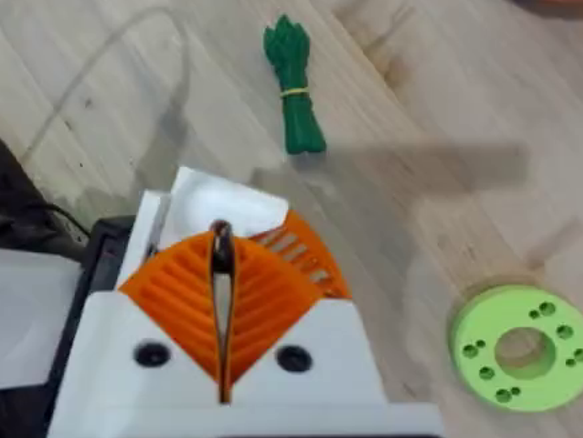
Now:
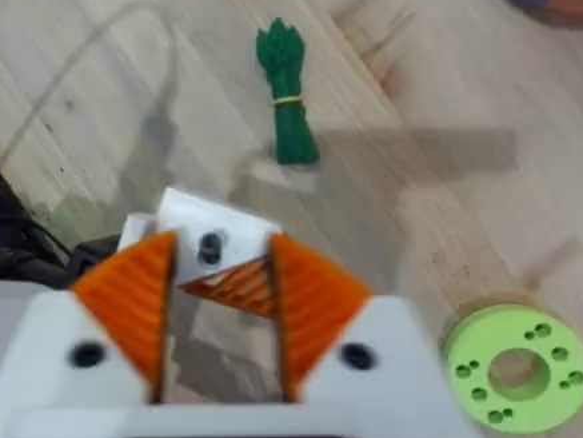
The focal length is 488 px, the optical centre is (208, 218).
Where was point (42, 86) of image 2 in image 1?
[62, 86]
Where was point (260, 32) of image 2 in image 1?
[267, 30]
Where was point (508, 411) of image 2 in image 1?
[516, 390]
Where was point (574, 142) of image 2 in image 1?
[571, 126]
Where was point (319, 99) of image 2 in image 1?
[325, 91]
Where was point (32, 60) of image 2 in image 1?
[53, 62]
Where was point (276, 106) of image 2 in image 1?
[284, 97]
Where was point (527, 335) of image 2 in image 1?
[532, 314]
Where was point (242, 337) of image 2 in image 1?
hidden
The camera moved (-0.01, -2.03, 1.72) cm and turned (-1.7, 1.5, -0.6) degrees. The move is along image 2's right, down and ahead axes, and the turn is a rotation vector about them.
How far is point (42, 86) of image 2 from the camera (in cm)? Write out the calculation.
Match in image 1: (62, 86)
Lens distortion: small
Corrected for the turn = (62, 86) rotated by (1.7, -1.5, 0.6) degrees = (48, 68)
Shift in y = 68 - 86 = -18 px
Pixels from centre = 68 - 218 = -150 px
Depth = (focal length * move down - pixels from centre * move ahead) / shift = (488 * (-2.03) - (-150) * 1.72) / (-18) = (-990.64 - (-258)) / (-18) = -732.64 / (-18) = 40.7 cm
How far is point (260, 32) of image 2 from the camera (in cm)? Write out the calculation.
Match in image 1: (267, 30)
Lens distortion: small
Corrected for the turn = (267, 30) rotated by (1.7, -1.5, 0.6) degrees = (257, 14)
Shift in y = 14 - 32 = -18 px
Pixels from centre = 14 - 218 = -204 px
Depth = (focal length * move down - pixels from centre * move ahead) / shift = (488 * (-2.03) - (-204) * 1.72) / (-18) = (-990.64 - (-350.88)) / (-18) = -639.76 / (-18) = 35.5 cm
